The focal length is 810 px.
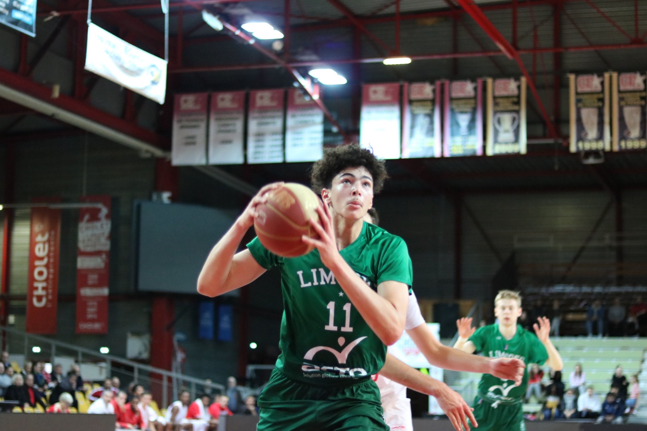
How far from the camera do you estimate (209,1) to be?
17062 mm

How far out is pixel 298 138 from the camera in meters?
21.1

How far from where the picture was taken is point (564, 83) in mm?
24938

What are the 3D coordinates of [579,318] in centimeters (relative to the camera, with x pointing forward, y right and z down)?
(2895, 912, 367)

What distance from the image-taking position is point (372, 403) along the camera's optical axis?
3.95 m

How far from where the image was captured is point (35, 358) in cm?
2530

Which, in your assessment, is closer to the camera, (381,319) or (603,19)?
(381,319)

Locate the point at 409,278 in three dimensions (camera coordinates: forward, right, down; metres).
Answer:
(3.91, 0.41, 0.30)

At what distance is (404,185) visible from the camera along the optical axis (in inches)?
1268

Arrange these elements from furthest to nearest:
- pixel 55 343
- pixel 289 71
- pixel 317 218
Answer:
1. pixel 55 343
2. pixel 289 71
3. pixel 317 218

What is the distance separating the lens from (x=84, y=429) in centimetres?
1152

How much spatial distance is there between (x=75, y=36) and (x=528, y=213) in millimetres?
18441

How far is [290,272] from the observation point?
3982 millimetres

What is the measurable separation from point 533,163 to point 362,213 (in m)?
25.9

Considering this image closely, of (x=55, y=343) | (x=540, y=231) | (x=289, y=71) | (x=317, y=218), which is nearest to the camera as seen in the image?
(x=317, y=218)

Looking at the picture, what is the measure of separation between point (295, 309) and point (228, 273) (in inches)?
14.7

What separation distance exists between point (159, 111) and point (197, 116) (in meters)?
3.51

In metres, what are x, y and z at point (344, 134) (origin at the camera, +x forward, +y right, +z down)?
(23.83, 0.63, -2.39)

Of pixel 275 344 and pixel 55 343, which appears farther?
pixel 275 344

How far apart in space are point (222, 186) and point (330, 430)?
26.4 meters

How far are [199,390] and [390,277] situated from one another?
2366cm

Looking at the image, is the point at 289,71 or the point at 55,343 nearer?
the point at 289,71

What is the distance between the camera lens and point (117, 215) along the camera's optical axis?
26062mm
